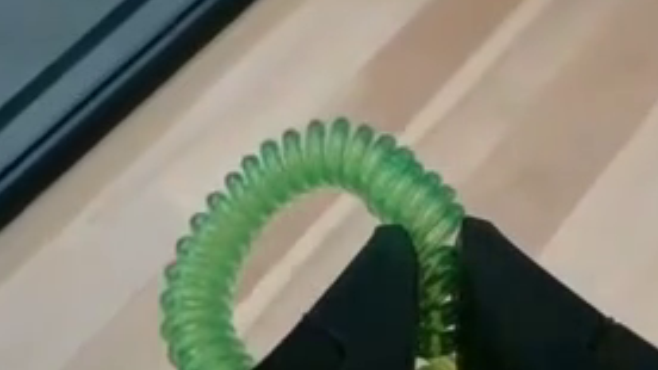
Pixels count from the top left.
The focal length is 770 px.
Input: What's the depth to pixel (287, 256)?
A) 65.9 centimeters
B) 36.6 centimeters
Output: B
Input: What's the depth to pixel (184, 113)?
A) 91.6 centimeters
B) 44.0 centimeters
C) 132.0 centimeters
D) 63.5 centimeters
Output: B
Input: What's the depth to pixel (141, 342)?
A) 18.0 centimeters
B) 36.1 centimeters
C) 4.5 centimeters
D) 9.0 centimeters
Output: B
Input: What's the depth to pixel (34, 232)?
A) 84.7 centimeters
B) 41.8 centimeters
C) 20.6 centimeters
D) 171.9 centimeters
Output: B
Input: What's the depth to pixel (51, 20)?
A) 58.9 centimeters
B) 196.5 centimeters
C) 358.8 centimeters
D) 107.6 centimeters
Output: B
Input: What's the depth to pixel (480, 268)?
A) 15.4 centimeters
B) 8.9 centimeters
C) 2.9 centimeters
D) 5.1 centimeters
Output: B
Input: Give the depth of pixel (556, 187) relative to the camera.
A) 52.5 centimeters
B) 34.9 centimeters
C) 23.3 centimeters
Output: B
